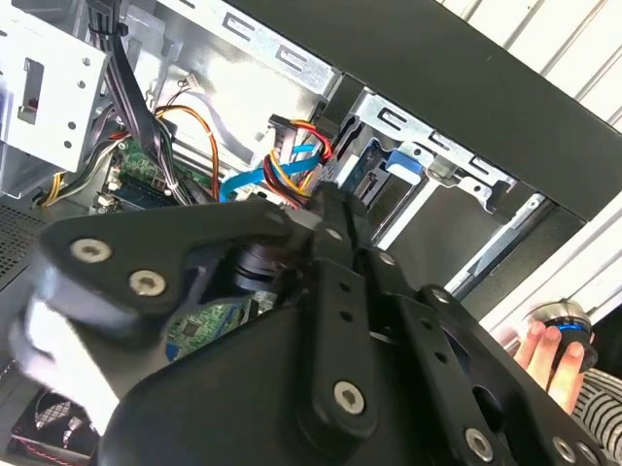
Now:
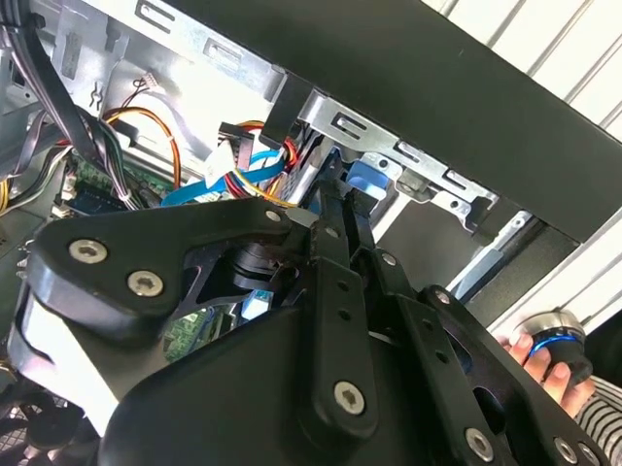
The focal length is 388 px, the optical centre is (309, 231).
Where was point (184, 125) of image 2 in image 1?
[220, 122]
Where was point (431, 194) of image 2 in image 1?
[456, 180]
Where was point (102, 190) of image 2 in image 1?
[143, 182]
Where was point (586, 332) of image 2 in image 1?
[592, 322]
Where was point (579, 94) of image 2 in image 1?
[588, 93]
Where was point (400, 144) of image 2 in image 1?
[434, 134]
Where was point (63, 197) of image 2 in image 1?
[110, 187]
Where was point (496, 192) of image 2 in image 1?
[514, 177]
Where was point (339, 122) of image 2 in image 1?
[384, 116]
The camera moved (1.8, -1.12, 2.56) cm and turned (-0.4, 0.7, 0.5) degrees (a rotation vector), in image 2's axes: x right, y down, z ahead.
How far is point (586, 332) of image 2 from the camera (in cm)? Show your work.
In image 1: (592, 322)
Lens distortion: small
Without the rotation = (592, 322) rotated by (0.4, -0.7, -0.5) degrees = (585, 316)
Disparity in y = 316 - 332 = -16 px
Pixels from centre = 316 - 231 = 85 px
Depth = (focal length * move down - pixels from centre * move ahead) / disparity = (388 * (-1.12) - 85 * 2.56) / (-16) = (-434.56 - 217.6) / (-16) = -652.16 / (-16) = 40.8 cm
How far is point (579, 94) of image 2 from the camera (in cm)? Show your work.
In image 1: (588, 93)
Lens distortion: small
Without the rotation = (588, 93) rotated by (0.4, -0.7, -0.5) degrees = (580, 89)
Disparity in y = 89 - 94 = -5 px, too small to triangulate
Depth ~ 29.0 cm
